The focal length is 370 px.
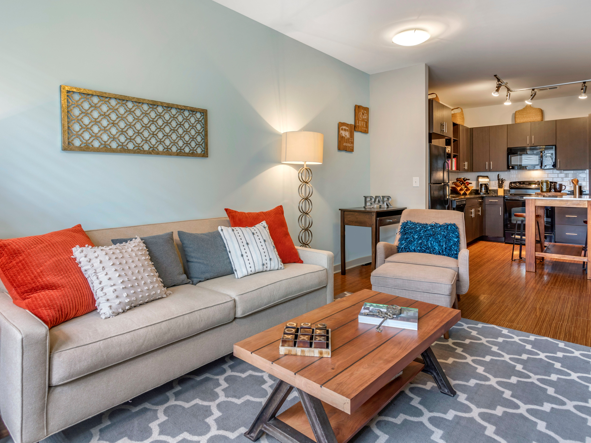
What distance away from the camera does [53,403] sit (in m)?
1.46

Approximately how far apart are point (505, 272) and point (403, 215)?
6.13 ft

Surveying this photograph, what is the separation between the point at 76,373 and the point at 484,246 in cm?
643

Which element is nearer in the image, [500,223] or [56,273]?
[56,273]

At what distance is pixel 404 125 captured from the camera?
4814mm

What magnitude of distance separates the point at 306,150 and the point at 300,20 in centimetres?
117

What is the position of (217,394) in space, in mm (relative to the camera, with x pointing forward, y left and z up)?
(1959, 413, -910)

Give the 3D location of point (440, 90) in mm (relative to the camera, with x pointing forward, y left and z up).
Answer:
(5956, -2287, 2075)

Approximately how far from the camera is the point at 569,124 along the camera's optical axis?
248 inches

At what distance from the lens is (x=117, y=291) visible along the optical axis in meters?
1.84

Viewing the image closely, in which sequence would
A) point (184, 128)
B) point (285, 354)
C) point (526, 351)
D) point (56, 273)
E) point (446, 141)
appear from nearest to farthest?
1. point (285, 354)
2. point (56, 273)
3. point (526, 351)
4. point (184, 128)
5. point (446, 141)

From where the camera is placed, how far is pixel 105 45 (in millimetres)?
2412

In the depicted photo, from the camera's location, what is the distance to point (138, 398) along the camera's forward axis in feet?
6.33

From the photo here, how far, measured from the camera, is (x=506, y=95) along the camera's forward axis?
21.1 feet

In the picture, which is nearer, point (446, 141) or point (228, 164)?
point (228, 164)

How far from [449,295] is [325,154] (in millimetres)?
2245

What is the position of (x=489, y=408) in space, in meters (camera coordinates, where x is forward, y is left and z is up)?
(1.82, -0.93, -0.90)

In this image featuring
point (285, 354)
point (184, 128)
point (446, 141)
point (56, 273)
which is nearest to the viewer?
point (285, 354)

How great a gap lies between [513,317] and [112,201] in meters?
3.17

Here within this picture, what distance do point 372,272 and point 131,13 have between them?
2566mm

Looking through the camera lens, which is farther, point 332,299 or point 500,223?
point 500,223

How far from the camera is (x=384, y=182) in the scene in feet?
16.6

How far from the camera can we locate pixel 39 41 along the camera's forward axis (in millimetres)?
2131
